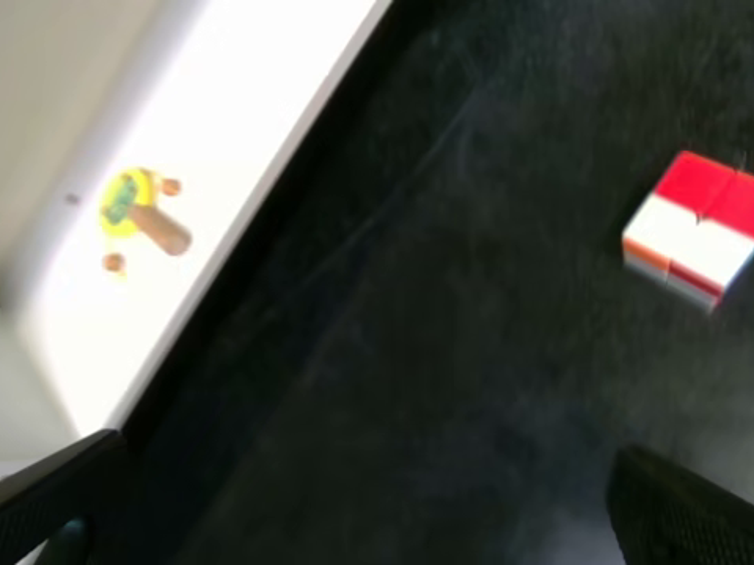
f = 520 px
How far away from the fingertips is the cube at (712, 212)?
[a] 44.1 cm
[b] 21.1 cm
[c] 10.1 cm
[b]
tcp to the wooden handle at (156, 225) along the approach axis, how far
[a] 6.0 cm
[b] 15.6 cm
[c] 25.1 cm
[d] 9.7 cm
[c]
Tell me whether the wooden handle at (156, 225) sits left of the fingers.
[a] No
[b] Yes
[b]
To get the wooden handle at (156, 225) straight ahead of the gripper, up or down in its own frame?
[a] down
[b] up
[a]
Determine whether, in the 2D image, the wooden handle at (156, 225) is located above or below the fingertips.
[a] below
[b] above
[b]
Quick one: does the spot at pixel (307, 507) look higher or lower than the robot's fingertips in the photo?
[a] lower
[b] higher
[a]
